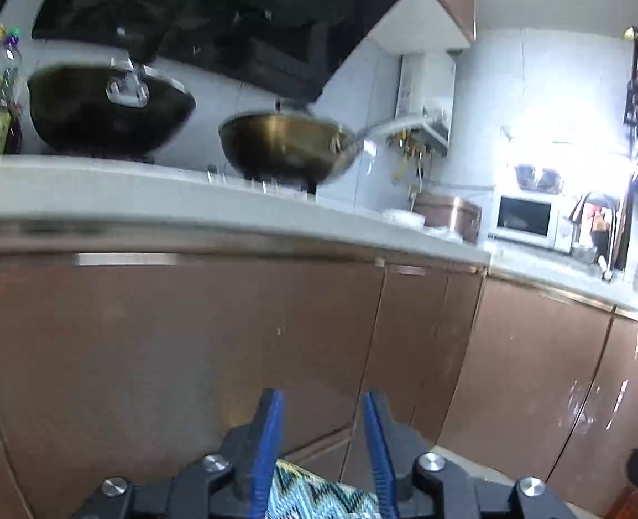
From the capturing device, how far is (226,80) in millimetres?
878

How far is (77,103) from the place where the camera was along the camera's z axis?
36.0 cm

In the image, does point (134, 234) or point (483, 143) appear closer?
point (134, 234)

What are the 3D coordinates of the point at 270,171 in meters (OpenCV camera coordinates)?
(-0.102, -0.188, 0.698)

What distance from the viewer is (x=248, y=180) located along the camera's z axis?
2.419 ft

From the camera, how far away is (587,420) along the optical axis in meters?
0.701

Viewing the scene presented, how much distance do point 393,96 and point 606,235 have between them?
1.128m

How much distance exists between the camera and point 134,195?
263mm

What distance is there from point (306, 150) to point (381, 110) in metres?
0.898

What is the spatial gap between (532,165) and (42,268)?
1.726 metres

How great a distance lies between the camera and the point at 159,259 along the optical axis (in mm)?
294

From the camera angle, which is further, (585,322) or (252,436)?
(585,322)

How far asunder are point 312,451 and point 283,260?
1.126ft

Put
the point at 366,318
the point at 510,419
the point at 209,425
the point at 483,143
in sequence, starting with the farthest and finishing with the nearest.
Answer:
the point at 483,143 → the point at 510,419 → the point at 366,318 → the point at 209,425

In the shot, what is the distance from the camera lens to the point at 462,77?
1601mm

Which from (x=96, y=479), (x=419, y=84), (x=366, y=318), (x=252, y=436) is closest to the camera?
(x=252, y=436)

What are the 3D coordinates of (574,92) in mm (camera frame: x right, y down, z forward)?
(1240, -896, 1180)

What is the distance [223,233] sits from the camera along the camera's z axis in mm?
340

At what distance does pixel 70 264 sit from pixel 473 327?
3.563 feet

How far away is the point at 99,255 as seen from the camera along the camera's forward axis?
0.820ft

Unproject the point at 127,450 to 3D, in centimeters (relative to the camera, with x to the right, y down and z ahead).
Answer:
(-21.1, 19.8, 28.1)

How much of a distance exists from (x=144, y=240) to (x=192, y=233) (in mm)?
51

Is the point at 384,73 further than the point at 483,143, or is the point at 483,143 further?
the point at 483,143
